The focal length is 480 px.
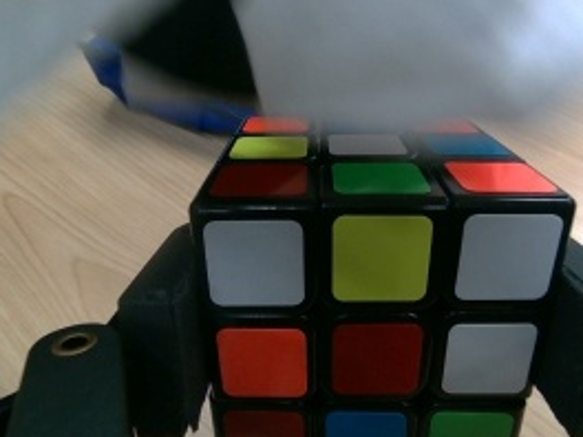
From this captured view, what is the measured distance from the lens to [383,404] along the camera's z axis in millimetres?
79

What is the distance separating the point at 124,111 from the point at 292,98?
252 millimetres

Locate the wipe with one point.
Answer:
(409, 23)

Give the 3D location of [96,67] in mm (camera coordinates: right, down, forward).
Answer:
(-110, -85, 278)

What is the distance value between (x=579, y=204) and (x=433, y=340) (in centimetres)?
24.8

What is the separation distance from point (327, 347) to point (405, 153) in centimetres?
3.6

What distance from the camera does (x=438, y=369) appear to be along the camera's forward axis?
76 mm

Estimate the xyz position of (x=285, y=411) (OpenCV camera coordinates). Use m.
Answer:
(-0.001, 0.032, 0.080)

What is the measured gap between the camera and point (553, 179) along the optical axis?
0.944ft

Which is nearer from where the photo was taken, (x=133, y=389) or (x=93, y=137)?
(x=133, y=389)

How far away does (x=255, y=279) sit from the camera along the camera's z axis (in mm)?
71

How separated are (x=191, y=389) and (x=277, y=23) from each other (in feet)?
0.176

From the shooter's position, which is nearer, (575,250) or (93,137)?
(575,250)

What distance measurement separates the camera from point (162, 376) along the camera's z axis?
0.068 metres

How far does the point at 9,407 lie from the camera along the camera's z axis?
64 millimetres

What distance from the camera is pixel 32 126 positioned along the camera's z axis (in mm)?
281

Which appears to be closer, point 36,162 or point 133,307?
point 133,307

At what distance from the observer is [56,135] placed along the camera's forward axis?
0.905 feet
